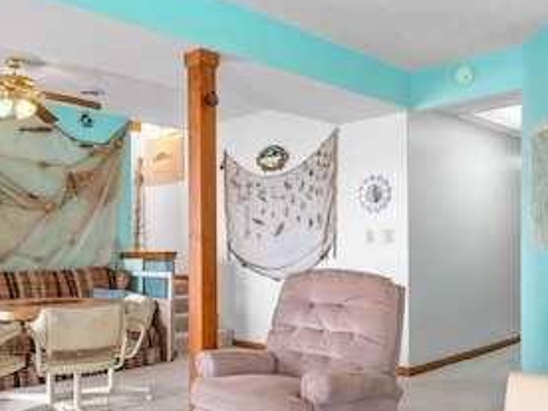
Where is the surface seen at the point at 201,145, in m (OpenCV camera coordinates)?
(-0.46, -0.36, 3.70)

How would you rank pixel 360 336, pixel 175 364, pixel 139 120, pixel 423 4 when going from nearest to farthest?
pixel 360 336 → pixel 423 4 → pixel 175 364 → pixel 139 120

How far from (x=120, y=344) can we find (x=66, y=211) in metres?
2.66

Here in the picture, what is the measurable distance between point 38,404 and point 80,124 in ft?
10.3

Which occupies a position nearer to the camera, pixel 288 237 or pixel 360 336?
pixel 360 336

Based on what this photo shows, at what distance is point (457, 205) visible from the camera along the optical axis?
5960mm

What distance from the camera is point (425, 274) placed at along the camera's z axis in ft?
18.0

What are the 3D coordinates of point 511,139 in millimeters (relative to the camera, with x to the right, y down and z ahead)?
(2659, -715, 6937)

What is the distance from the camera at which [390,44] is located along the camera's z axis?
4636 mm

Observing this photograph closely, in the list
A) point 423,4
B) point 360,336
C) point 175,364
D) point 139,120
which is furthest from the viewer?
point 139,120

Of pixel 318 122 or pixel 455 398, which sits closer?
pixel 455 398

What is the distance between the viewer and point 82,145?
6182 mm

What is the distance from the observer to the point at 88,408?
3958 mm

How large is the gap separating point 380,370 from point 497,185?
425 cm

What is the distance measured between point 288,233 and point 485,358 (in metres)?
2.34

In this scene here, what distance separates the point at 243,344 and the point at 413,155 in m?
2.76

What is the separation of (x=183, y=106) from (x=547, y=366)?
403 cm

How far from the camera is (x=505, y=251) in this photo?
6.72m

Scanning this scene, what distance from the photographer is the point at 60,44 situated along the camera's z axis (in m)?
3.51

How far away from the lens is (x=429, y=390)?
15.7 feet

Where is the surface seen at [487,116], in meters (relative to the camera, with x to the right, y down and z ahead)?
(2.13, -0.88, 6.19)

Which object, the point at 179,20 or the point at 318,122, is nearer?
the point at 179,20

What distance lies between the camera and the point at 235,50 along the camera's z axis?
3.77m
